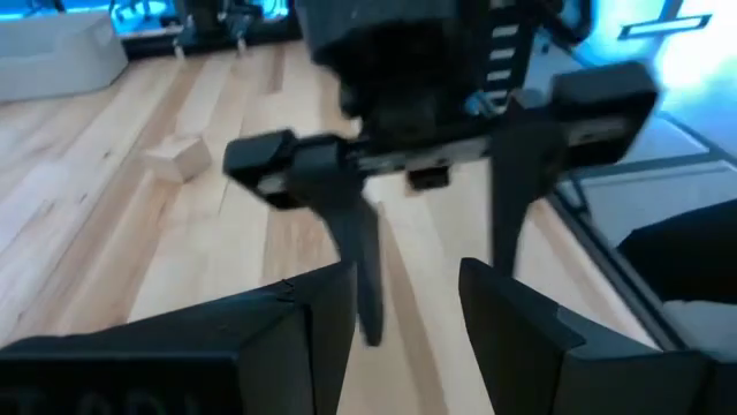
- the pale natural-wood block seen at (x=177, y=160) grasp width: 5.5 centimeters
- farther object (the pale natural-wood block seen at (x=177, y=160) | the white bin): The white bin
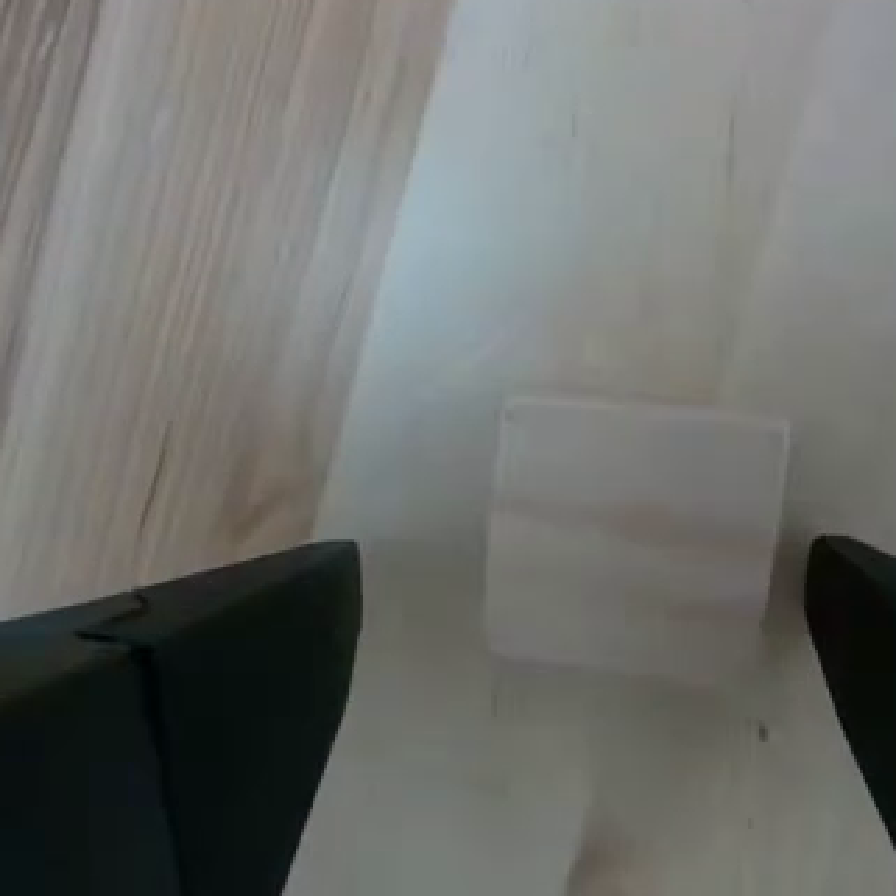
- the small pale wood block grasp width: 3.3 centimeters
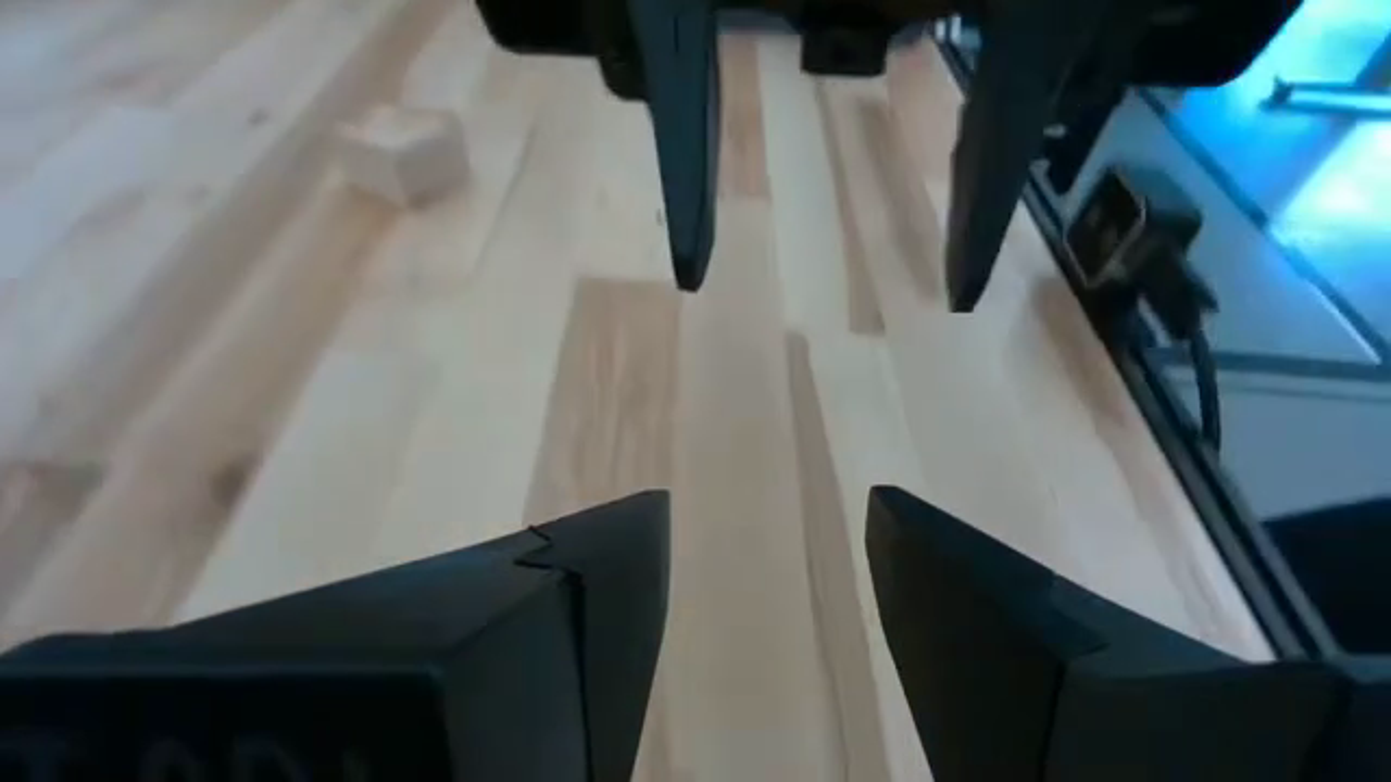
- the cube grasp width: 5.7 centimeters
